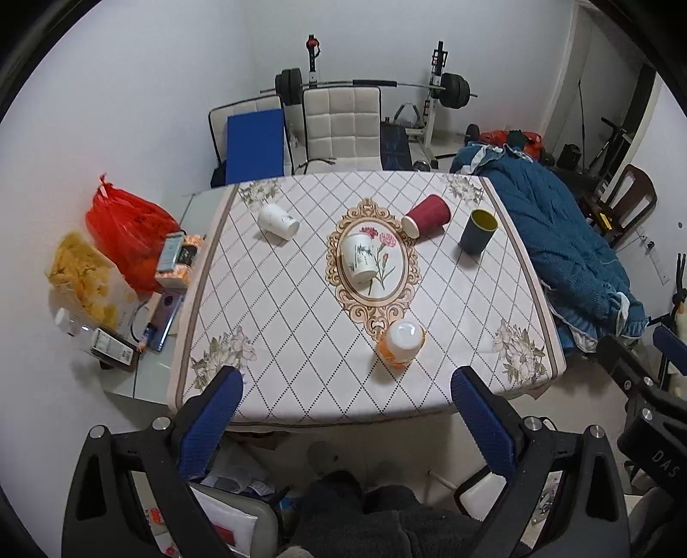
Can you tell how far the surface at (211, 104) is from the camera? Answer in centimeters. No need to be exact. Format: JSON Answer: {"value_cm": 102}
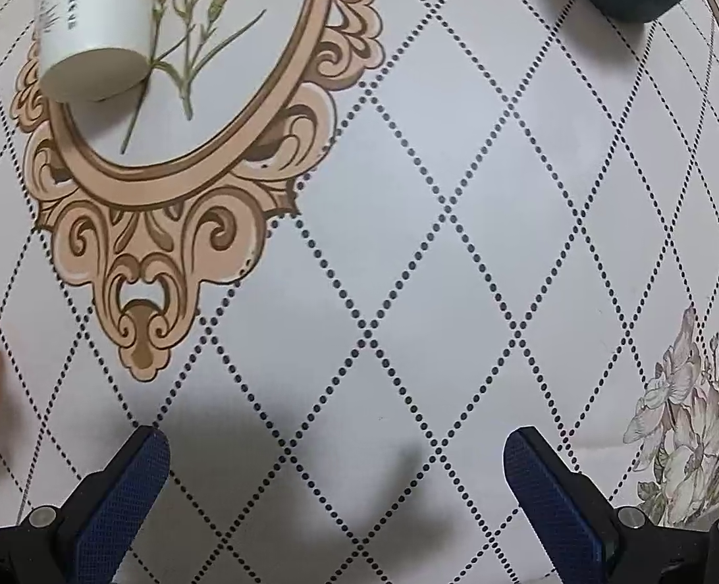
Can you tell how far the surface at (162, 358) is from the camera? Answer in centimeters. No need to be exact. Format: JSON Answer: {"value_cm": 17}
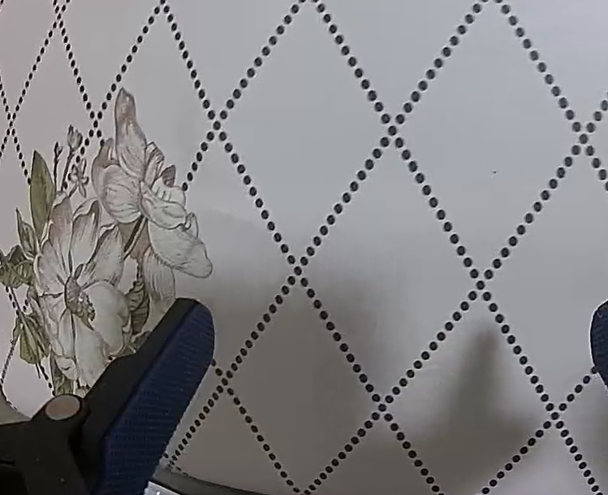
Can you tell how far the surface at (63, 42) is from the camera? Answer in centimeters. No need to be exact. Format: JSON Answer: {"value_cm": 22}
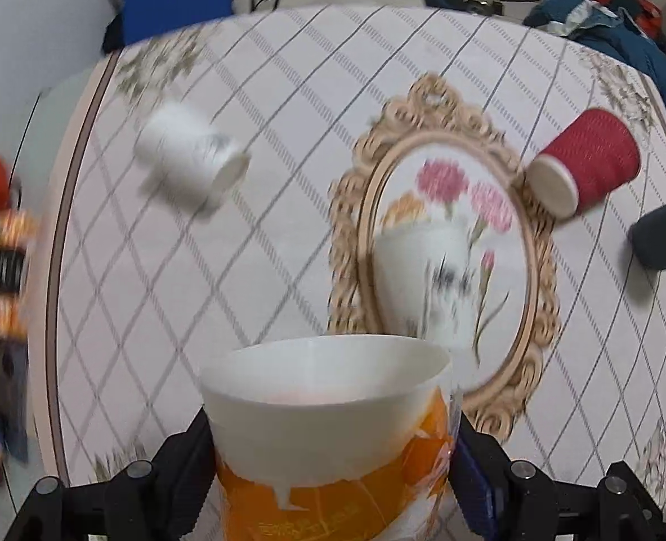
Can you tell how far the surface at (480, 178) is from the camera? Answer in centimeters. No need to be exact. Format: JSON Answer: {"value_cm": 31}
